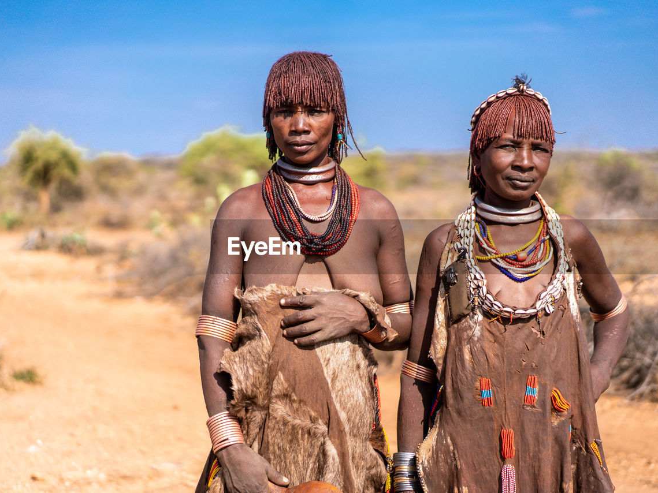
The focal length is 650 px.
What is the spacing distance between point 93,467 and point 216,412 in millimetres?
3016

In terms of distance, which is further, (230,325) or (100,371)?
(100,371)

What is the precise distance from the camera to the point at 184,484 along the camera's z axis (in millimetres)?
4399

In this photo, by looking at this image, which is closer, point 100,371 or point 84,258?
point 100,371

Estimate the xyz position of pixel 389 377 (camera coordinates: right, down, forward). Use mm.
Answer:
(617, 1337, 6621)

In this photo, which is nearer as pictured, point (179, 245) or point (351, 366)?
point (351, 366)

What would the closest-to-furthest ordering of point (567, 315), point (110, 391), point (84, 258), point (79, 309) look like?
1. point (567, 315)
2. point (110, 391)
3. point (79, 309)
4. point (84, 258)

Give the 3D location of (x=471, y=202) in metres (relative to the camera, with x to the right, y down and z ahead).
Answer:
(0.48, -0.15, 2.19)

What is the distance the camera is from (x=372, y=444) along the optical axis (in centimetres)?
222

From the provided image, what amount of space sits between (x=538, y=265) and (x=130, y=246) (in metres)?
14.2

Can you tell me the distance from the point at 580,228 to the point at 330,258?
2.64 ft

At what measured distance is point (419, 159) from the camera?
48209 millimetres

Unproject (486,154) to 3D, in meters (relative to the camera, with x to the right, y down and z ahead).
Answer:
(0.49, -0.29, 2.03)

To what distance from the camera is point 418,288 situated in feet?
7.09

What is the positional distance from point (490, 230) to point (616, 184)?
494 inches

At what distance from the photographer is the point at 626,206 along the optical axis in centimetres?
1111

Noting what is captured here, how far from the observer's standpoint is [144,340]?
823 cm

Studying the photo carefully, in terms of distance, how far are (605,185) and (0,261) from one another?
12.9 metres

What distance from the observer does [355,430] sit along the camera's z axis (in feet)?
6.87

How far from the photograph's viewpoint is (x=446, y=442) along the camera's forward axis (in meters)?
2.01

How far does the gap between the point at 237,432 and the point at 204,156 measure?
81.7ft

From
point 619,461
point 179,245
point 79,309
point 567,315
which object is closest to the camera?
point 567,315

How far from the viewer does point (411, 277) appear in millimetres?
8341
